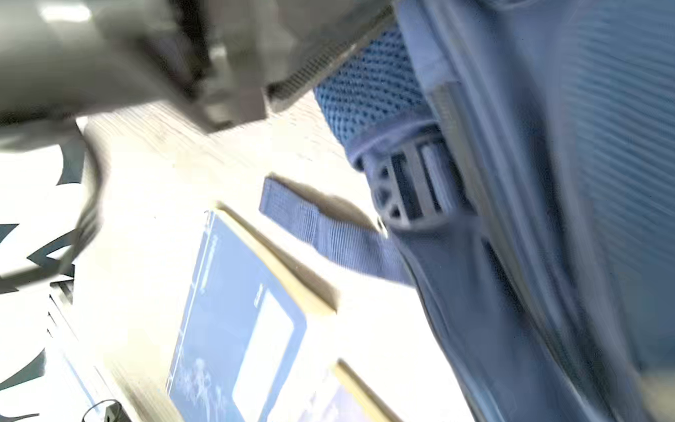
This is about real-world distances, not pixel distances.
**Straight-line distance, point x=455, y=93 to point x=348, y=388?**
about 6.4 inches

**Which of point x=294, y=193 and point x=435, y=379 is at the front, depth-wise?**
point x=435, y=379

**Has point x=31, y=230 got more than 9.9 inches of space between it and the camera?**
yep

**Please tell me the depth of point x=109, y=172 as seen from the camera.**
about 15.2 inches

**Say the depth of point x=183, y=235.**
about 12.0 inches

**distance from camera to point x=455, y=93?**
about 3.9 inches

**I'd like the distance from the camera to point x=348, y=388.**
about 7.6 inches

